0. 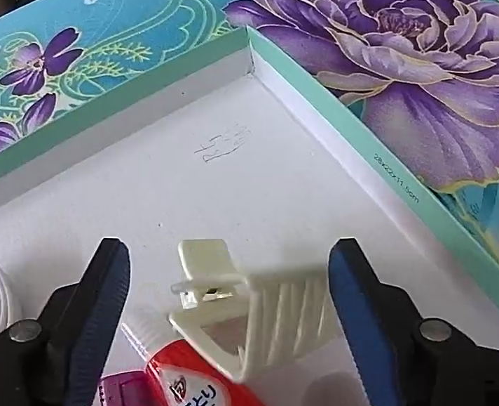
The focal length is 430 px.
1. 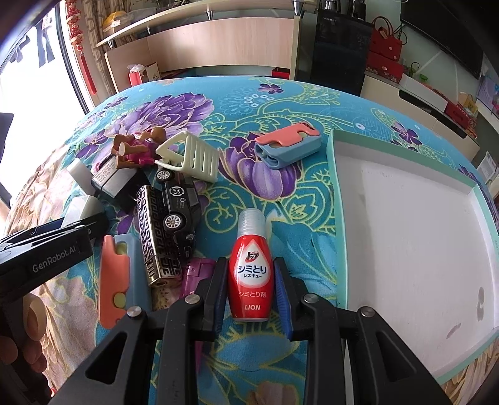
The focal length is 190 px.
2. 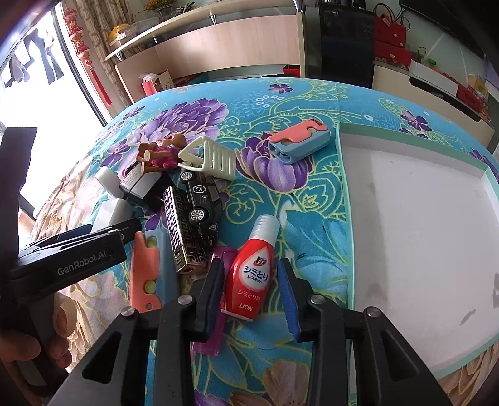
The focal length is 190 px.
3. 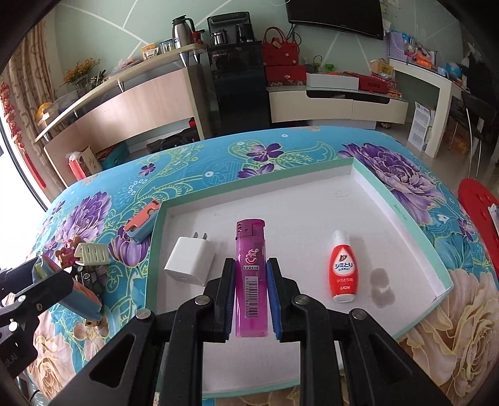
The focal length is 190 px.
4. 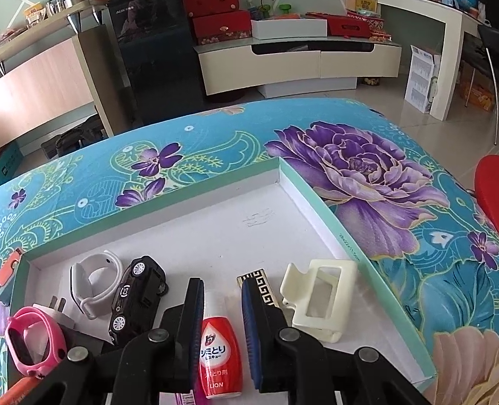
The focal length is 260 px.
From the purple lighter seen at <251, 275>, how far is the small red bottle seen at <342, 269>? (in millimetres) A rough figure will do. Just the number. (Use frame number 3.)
92
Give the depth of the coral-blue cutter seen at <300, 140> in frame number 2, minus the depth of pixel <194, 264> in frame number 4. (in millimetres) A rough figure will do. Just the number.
-28
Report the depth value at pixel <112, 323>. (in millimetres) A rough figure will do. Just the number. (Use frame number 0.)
97
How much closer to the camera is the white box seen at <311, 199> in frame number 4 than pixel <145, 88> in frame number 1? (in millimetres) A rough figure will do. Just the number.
122
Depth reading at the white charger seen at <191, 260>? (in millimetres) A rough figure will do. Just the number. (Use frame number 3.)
176
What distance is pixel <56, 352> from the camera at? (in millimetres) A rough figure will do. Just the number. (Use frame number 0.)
73
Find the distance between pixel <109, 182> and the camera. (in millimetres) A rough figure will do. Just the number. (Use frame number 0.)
207
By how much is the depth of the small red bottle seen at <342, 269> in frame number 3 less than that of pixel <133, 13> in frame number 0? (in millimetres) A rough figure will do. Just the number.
127
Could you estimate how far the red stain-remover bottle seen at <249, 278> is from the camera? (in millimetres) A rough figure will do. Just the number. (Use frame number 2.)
111
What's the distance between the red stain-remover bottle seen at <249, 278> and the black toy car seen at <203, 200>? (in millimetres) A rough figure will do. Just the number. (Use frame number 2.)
67
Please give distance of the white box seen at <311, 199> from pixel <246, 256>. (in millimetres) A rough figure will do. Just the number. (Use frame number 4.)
75
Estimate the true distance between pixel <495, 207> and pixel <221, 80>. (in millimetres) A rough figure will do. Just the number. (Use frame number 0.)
154
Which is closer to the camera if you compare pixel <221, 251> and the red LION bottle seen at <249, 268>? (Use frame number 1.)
red LION bottle seen at <249, 268>
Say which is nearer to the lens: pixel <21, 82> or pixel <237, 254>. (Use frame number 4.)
pixel <237, 254>
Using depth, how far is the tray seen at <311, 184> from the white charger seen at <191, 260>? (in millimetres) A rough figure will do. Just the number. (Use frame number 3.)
193
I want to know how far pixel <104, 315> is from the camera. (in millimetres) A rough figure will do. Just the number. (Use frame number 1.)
83
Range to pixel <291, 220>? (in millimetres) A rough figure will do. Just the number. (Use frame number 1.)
144
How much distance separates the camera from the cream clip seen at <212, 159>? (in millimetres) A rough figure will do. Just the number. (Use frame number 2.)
151
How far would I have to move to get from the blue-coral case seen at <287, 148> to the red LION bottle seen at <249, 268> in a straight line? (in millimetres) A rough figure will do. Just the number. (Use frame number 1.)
118
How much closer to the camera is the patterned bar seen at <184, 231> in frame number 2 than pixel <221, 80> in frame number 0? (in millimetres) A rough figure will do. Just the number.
89
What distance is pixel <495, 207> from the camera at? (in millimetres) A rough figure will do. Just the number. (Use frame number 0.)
169
